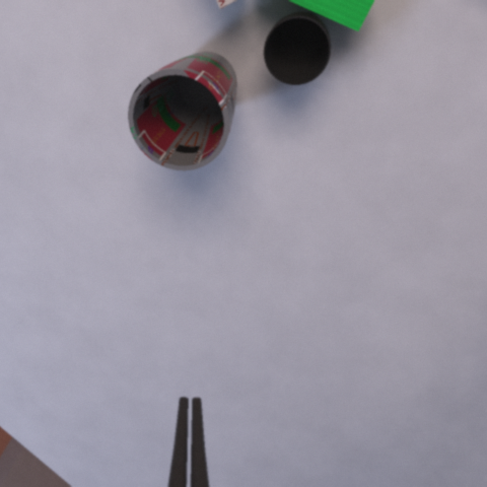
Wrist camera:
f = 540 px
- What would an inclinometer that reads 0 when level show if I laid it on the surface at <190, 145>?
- 85 deg
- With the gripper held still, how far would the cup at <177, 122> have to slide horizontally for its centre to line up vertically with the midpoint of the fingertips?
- 8.1 cm
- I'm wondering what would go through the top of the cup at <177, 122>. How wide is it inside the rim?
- 6.9 cm
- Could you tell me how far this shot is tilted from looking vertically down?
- 32 deg
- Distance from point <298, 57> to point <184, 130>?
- 11.4 cm
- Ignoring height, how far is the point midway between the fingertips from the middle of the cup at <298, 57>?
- 1.5 cm
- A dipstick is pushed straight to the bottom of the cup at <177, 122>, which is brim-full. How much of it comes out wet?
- 10.0 cm
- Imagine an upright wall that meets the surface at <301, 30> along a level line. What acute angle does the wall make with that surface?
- 90 deg
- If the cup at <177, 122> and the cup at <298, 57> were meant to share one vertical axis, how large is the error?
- 9.0 cm
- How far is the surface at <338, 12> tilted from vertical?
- 90 deg
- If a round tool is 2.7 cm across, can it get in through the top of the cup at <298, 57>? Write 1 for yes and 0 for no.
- 1
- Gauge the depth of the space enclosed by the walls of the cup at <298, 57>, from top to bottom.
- 5.4 cm
